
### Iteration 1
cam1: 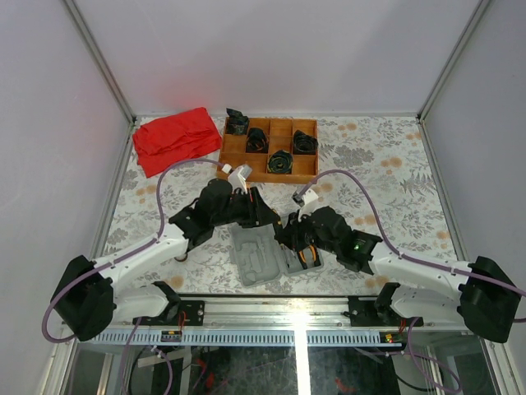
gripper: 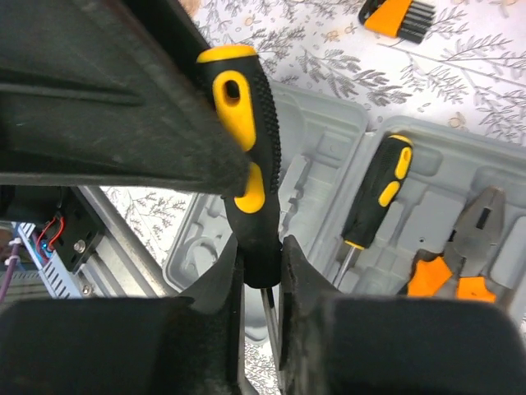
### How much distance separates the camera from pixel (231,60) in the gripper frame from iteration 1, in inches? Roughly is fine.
3 inches.


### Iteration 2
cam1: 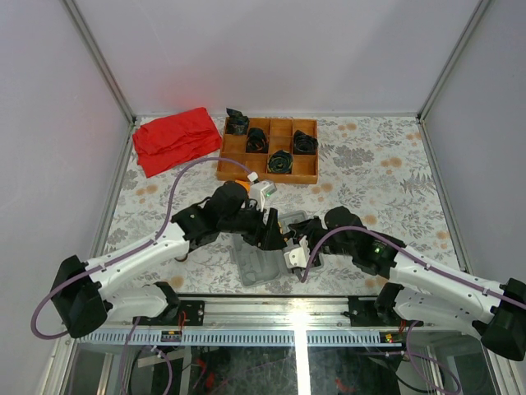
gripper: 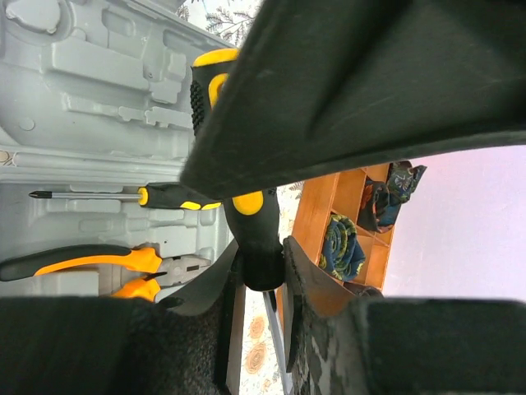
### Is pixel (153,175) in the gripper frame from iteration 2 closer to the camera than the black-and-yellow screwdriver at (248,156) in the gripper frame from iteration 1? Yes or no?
No.

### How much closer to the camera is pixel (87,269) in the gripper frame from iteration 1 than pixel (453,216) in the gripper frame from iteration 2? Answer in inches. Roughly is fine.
10 inches.

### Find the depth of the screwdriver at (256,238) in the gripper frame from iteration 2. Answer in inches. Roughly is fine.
4 inches.

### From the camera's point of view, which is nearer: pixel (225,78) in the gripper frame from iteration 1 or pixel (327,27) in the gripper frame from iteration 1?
Pixel (225,78) in the gripper frame from iteration 1.

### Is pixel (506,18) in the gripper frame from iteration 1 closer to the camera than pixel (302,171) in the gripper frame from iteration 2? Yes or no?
No.

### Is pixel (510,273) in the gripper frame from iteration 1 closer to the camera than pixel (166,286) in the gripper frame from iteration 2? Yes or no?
Yes.

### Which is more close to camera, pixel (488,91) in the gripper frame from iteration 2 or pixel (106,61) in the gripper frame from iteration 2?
Pixel (488,91) in the gripper frame from iteration 2.

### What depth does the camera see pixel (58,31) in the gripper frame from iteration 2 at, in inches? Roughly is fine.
8 inches.

